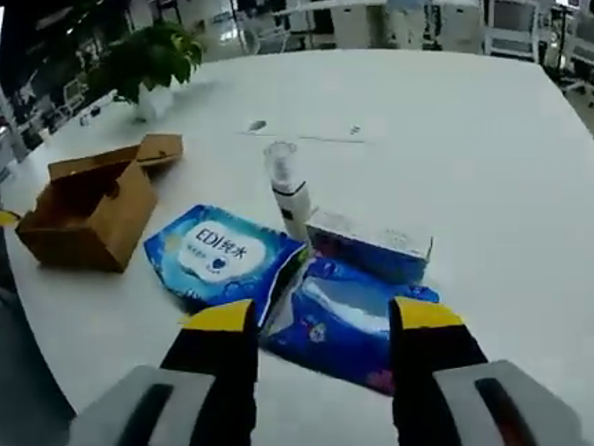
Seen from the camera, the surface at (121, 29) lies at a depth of 160.9 inches.
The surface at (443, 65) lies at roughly 25.5 inches from the camera.
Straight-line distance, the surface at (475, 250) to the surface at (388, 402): 7.2 inches.
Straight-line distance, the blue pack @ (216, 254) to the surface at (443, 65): 30.2 inches.
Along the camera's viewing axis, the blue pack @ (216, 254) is 11.8 inches out.
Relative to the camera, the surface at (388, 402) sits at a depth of 7.8 inches.
